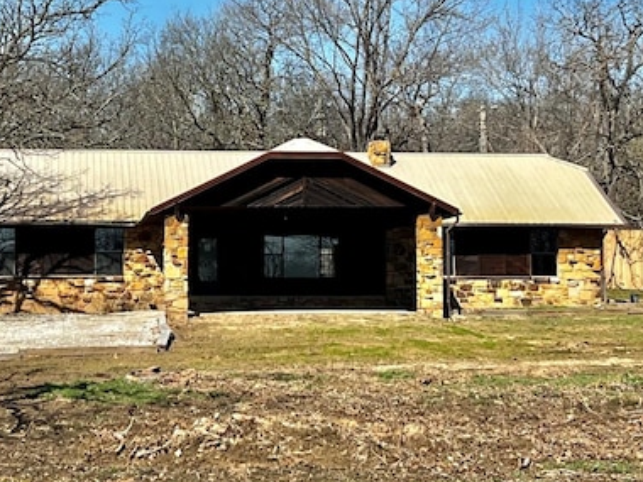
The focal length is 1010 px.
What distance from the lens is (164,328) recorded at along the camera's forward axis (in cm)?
1955

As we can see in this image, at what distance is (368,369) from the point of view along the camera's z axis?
15013 mm

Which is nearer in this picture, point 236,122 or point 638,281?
point 638,281

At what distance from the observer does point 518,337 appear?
66.0 ft

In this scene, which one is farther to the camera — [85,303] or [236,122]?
[236,122]

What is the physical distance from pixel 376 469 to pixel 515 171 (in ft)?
70.8

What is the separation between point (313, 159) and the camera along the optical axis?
76.1ft

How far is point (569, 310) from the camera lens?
26408 millimetres

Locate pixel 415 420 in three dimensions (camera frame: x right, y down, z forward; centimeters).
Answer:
(98, 188, 1087)

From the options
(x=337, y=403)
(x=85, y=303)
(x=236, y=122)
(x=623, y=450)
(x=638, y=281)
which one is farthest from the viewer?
(x=236, y=122)

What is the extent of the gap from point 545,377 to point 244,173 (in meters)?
10.5

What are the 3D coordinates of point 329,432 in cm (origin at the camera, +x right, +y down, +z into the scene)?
(7, 189, 1019)

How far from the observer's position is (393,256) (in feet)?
90.2

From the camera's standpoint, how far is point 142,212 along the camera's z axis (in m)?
24.8

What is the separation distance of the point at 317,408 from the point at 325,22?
31.8 metres

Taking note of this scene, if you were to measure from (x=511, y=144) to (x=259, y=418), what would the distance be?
39056mm

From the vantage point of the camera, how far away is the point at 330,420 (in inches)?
422

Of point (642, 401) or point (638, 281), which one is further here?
point (638, 281)

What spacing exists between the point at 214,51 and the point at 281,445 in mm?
36472

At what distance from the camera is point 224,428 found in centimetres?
1001

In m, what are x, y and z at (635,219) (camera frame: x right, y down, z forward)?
(11.87, -0.87, 39.38)

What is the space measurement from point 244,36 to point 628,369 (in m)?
31.1

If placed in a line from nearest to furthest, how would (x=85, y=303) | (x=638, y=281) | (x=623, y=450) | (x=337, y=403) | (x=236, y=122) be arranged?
(x=623, y=450) → (x=337, y=403) → (x=85, y=303) → (x=638, y=281) → (x=236, y=122)
